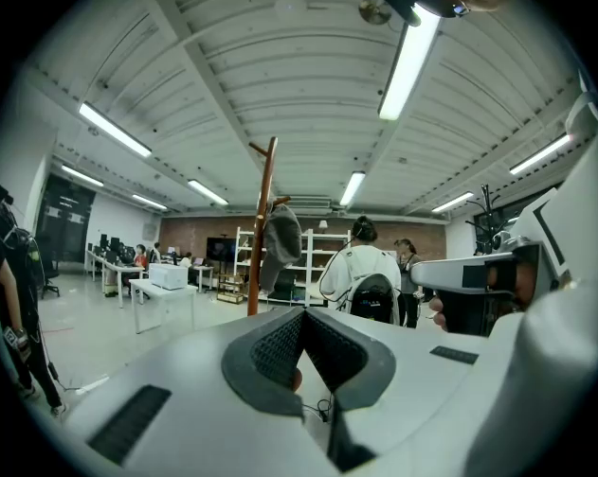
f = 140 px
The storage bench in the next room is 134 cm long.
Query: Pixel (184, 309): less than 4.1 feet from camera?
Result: Nope
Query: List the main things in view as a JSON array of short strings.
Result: ["gripper jaws", "wooden coat rack", "grey item hanging on the rack", "people", "white shelves", "white tables", "white box-shaped object", "ceiling lights", "brick wall"]
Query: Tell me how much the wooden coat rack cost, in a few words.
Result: Can't tell from the photo.
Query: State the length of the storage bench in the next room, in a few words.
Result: 134 cm
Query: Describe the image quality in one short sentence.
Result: The wide fisheye view is somewhat soft, with dark corners and bright ceiling lights.
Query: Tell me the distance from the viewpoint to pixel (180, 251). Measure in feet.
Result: 13.3 feet
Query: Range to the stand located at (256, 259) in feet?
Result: 1.4 feet
